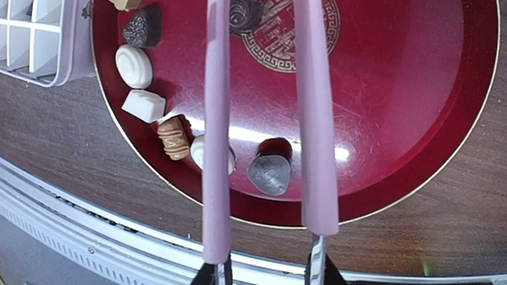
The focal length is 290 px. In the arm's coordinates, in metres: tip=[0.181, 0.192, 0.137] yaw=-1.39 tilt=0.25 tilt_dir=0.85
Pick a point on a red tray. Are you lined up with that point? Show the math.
Red tray: pixel (410, 0)
Spot straight below the gripper: (293, 142)
Gap right in the picture ≈ 0.086 m
Gap up in the picture ≈ 0.106 m
Picture right, in the arm's axes = (cos(yaw), sin(yaw)) = (cos(-1.39), sin(-1.39)) = (0.180, -0.984)
Picture up, in the arm's axes = (-sin(yaw), cos(yaw)) = (0.984, 0.180)
Move = gap right × picture right + gap up × picture up = 0.086 × (0.180, -0.984) + 0.106 × (0.984, 0.180) = (0.120, -0.066) m
New position = tip + move = (0.181, 0.192) + (0.120, -0.066) = (0.301, 0.126) m
Length of the move = √(0.120² + (-0.066)²) = 0.137 m
Lined up (within 0.02 m)? 0.137 ≥ 0.02, so no
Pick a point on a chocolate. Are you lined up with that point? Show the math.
Chocolate: pixel (142, 32)
Spot straight below the gripper: (293, 142)
Gap right in the picture ≈ -0.107 m
Gap up in the picture ≈ 0.086 m
Picture right, in the arm's axes = (cos(yaw), sin(yaw)) = (cos(-1.39), sin(-1.39)) = (0.180, -0.984)
Picture up, in the arm's axes = (-sin(yaw), cos(yaw)) = (0.984, 0.180)
Move = gap right × picture right + gap up × picture up = -0.107 × (0.180, -0.984) + 0.086 × (0.984, 0.180) = (0.065, 0.121) m
New position = tip + move = (0.181, 0.192) + (0.065, 0.121) = (0.246, 0.313) m
Length of the move = √(0.065² + 0.121²) = 0.137 m
Lined up (within 0.02 m)? 0.137 ≥ 0.02, so no
